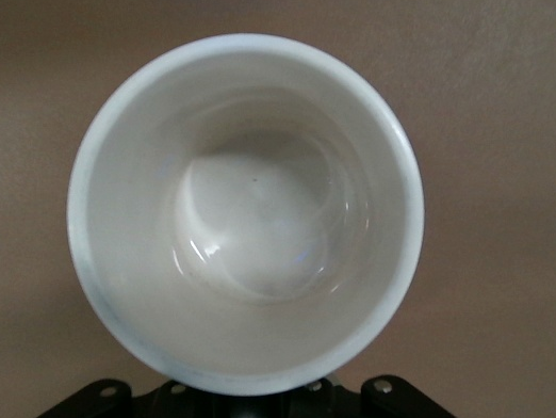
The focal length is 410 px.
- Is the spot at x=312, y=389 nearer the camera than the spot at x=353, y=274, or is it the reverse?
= spot at x=312, y=389
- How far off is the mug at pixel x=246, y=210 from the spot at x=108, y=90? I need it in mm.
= 99
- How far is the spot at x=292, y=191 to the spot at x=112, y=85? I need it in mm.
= 109
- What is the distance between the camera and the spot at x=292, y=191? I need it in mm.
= 185
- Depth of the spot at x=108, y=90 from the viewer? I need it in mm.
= 210
